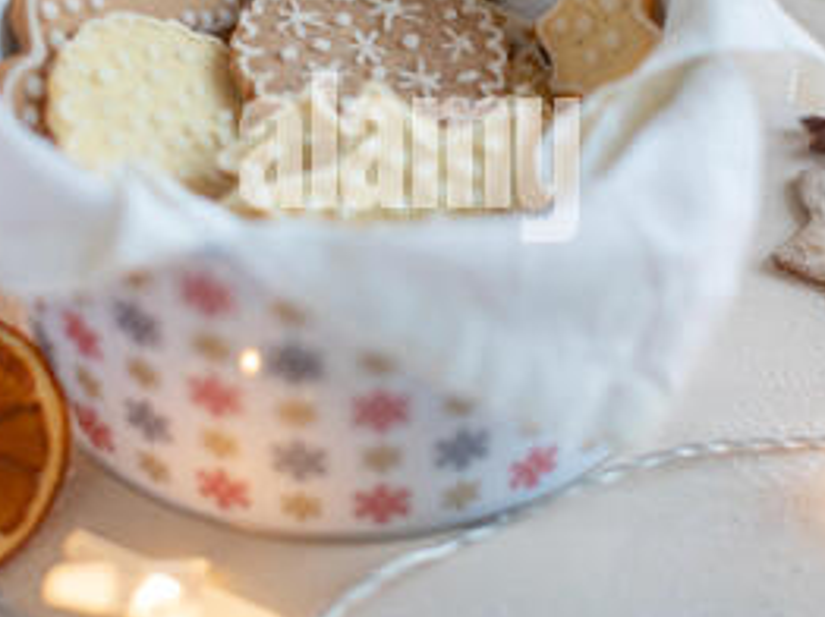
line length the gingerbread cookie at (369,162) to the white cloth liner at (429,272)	6.3 cm.
